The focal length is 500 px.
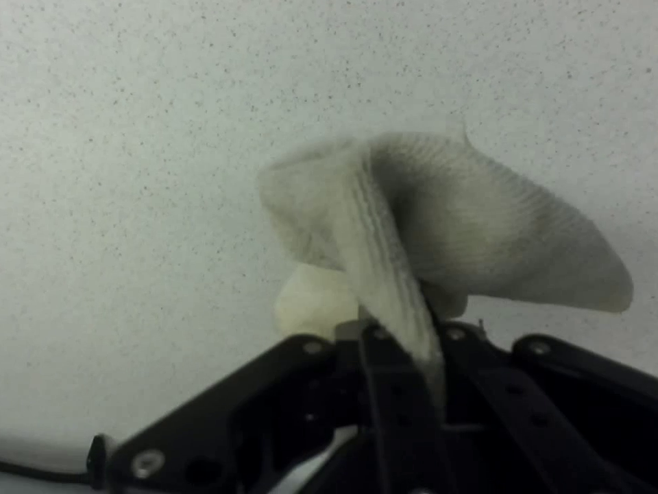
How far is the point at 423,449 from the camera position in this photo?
0.08 metres

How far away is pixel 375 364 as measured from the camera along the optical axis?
4.37 inches

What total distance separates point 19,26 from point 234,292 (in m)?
0.25

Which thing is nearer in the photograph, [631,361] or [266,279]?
[266,279]

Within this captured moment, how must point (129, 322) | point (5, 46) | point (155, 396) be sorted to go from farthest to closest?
1. point (155, 396)
2. point (129, 322)
3. point (5, 46)

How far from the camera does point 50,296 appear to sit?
0.43 meters

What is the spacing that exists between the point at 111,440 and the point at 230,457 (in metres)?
0.50

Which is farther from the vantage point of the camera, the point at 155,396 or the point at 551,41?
the point at 155,396

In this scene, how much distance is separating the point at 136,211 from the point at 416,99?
0.23 meters

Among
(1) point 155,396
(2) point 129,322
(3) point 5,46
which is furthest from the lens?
(1) point 155,396

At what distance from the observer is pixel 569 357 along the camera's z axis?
11.8 centimetres

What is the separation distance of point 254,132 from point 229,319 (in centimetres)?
17.1

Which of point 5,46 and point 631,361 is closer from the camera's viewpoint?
point 5,46

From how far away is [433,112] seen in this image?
14.22 inches

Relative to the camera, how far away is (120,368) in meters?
0.47

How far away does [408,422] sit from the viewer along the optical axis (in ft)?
0.29

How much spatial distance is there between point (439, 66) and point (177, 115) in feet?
0.62

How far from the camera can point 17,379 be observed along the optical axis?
476 mm

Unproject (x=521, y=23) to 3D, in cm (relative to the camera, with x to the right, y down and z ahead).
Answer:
(12.4, -14.5, 33.6)

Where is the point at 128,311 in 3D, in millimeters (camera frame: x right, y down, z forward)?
(-181, 58, 441)

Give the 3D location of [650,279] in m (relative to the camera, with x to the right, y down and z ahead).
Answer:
(0.257, 0.026, 0.423)

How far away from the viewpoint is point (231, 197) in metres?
0.39

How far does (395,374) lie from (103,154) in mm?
345
